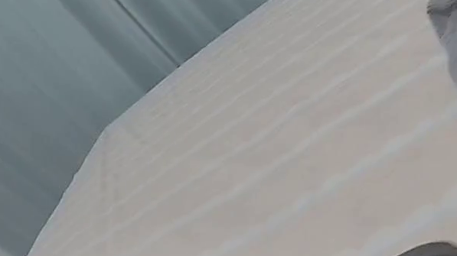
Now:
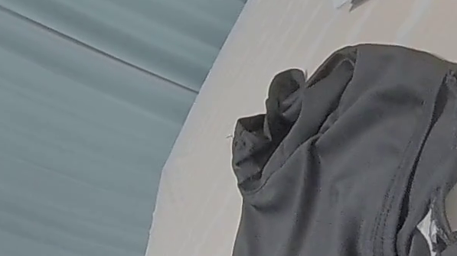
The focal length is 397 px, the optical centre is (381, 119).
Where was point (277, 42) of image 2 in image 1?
[320, 81]
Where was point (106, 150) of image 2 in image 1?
[55, 81]
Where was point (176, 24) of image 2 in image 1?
out of view
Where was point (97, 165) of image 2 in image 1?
[39, 91]
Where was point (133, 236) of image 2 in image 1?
[46, 179]
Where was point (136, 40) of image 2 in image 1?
out of view
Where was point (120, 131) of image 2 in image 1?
[78, 67]
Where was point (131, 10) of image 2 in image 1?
out of view
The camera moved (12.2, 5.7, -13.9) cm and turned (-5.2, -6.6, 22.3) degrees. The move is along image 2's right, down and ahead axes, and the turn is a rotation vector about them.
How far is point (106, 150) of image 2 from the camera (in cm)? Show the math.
Match in image 1: (55, 81)
Lens distortion: too large to triangulate
Estimated depth ≈ 154.8 cm
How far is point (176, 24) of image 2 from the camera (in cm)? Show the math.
Match in image 1: out of view, so can't triangulate
Estimated depth ≈ 140.5 cm
